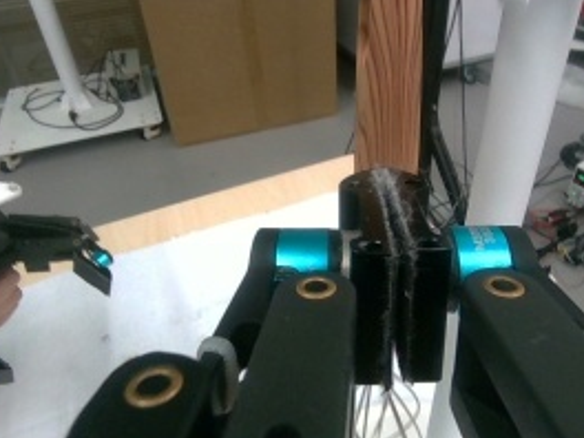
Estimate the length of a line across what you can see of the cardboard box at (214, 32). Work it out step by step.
Real span ≈ 73.6 cm
Opposite edges: (148, 36), (336, 26)
Apparent span = sqrt((336 - 148)^2 + (36 - 26)^2) = 188 px
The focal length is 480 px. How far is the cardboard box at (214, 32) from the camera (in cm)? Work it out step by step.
Depth = focal length * real span / apparent span = 480 * 73.6 / 188 = 187.9 cm
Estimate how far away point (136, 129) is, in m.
2.112
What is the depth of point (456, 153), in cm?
196.9
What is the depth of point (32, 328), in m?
0.538
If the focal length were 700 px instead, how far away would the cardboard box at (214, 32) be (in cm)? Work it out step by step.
Depth = focal length * real span / apparent span = 700 * 73.6 / 188 = 274.0 cm
